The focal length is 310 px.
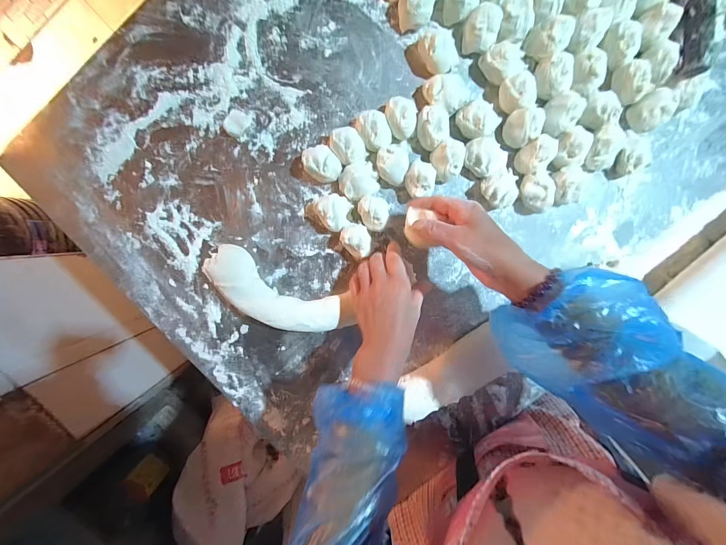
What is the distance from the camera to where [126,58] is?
1.363ft

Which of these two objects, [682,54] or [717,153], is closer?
[682,54]

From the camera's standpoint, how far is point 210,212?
0.448m

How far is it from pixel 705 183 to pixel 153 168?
0.794m

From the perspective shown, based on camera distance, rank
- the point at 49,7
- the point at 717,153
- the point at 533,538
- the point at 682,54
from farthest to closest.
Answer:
1. the point at 49,7
2. the point at 717,153
3. the point at 682,54
4. the point at 533,538

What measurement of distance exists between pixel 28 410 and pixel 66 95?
623mm

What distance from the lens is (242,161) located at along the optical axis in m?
0.438

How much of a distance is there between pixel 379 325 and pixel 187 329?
0.306 m

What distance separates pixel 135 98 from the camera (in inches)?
16.70

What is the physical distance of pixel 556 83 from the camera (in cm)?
40.0

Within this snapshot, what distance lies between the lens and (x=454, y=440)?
49.7 centimetres

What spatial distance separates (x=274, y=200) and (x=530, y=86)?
37.3 cm

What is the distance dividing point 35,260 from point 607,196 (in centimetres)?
127.3

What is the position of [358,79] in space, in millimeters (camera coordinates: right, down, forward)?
(-7, -266, 425)

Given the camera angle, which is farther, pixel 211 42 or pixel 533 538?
pixel 211 42

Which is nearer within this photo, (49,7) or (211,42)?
(211,42)

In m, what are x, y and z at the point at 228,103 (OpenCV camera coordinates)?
(-0.187, -0.234, 0.426)

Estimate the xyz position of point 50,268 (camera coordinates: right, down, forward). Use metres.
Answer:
(-0.852, -0.011, 0.838)

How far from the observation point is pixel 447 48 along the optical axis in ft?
1.308

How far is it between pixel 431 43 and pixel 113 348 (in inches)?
42.38

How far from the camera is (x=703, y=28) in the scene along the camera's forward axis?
1.229 feet

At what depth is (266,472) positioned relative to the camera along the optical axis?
971 millimetres

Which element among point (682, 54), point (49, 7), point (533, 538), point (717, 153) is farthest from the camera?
point (49, 7)
